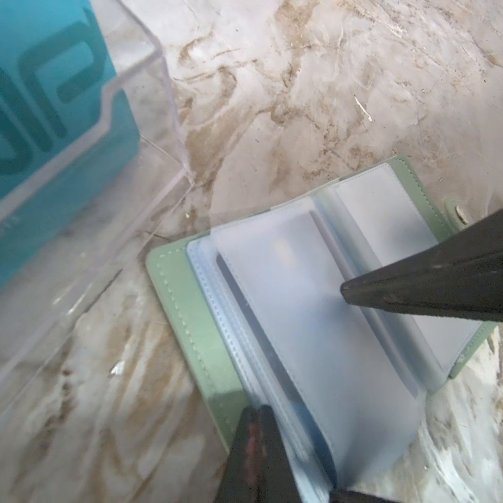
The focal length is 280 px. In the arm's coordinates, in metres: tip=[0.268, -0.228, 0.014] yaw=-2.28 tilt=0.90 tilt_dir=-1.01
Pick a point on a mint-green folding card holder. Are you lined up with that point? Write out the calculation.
Mint-green folding card holder: pixel (195, 330)
Going straight down, the gripper lands at: (246, 426)
Error right in the image: about -0.021 m
Error up in the image: about 0.029 m
Image right, in the arm's axes = (cos(yaw), sin(yaw)) = (cos(-2.28), sin(-2.28)) = (-0.651, -0.759)
Image up, in the arm's axes = (-sin(yaw), cos(yaw)) = (0.759, -0.651)
Move = error right * image right + error up * image up = -0.021 * (-0.651, -0.759) + 0.029 * (0.759, -0.651) = (0.036, -0.003) m
Goal = tip + move = (0.268, -0.228) + (0.036, -0.003) = (0.304, -0.231) m
Length of the move = sqrt(0.036^2 + (-0.003)^2) = 0.036 m
Lined up (within 0.02 m)? 0.036 >= 0.02, so no
